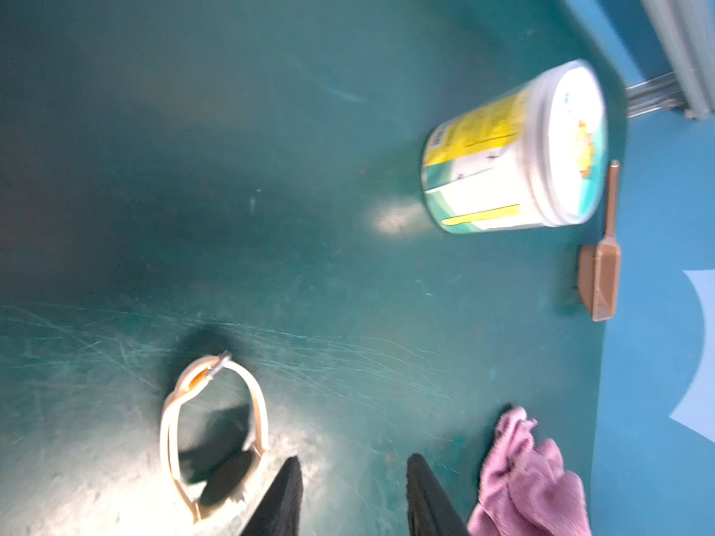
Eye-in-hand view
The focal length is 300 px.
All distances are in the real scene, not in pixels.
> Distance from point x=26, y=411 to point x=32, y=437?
1.0 centimetres
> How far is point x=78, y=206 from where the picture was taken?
12.1 centimetres
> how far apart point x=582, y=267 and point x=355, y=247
35.2 centimetres
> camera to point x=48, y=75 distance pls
11.7 centimetres
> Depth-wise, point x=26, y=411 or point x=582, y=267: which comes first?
point x=26, y=411
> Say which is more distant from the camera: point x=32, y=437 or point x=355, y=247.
point x=355, y=247
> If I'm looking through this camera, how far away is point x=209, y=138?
14.9 centimetres
